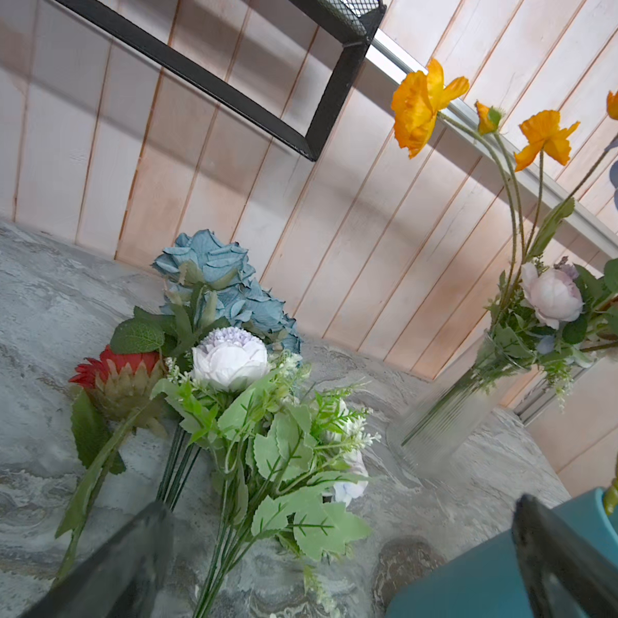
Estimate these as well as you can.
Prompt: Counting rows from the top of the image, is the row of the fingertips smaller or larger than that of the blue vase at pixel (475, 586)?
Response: smaller

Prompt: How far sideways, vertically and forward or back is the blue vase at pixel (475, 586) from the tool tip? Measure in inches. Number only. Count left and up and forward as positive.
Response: [-3.9, -7.1, +3.0]

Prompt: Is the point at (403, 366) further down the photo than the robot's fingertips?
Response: no

